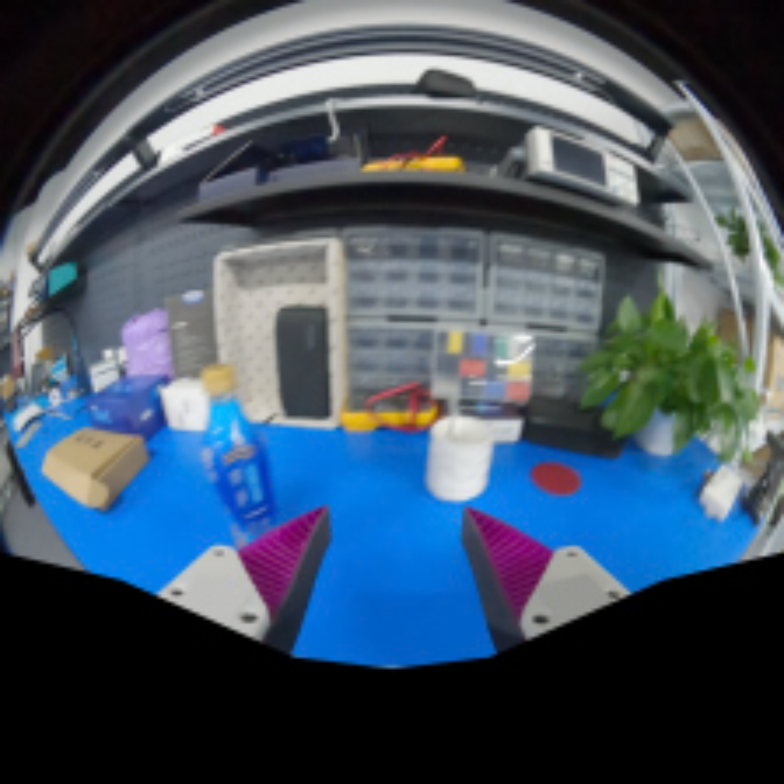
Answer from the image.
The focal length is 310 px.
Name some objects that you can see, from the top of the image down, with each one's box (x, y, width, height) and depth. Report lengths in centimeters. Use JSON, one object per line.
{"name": "clear plastic drawer organizer", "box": [343, 228, 140, 94], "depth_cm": 55.9}
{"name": "clear plastic drawer organizer", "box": [486, 234, 120, 98], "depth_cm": 54.1}
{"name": "beige storage basket", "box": [214, 238, 132, 189], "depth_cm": 56.3}
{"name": "black rectangular case", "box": [276, 304, 56, 116], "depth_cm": 52.3}
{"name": "purple bag", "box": [122, 308, 53, 70], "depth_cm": 55.7}
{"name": "white paper roll", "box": [427, 416, 67, 84], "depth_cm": 36.0}
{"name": "red round disc", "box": [532, 462, 49, 35], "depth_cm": 42.4}

